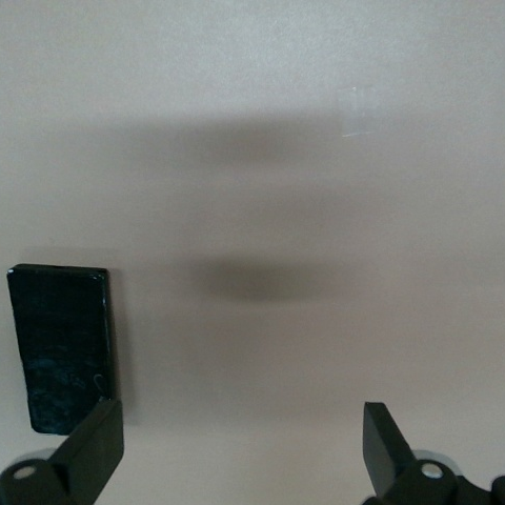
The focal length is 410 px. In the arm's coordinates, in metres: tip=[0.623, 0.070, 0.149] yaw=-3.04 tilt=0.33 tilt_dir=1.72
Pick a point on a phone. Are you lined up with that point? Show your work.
Phone: at (59, 302)
Spot straight below the gripper: (251, 256)
Gap right in the image ≈ -0.147 m
Gap up in the image ≈ -0.028 m
Image right, in the arm's axes = (cos(yaw), sin(yaw)) = (cos(-3.04), sin(-3.04)) = (-0.995, -0.101)
Image up, in the arm's axes = (-sin(yaw), cos(yaw)) = (0.101, -0.995)
Move = gap right × image right + gap up × image up = -0.147 × (-0.995, -0.101) + (-0.028) × (0.101, -0.995) = (0.143, 0.043) m
Target = tip + move = (0.623, 0.070) + (0.143, 0.043) = (0.766, 0.113) m
Length of the move = √(0.143² + 0.043²) = 0.149 m
Lined up (within 0.02 m)? 0.149 ≥ 0.02, so no
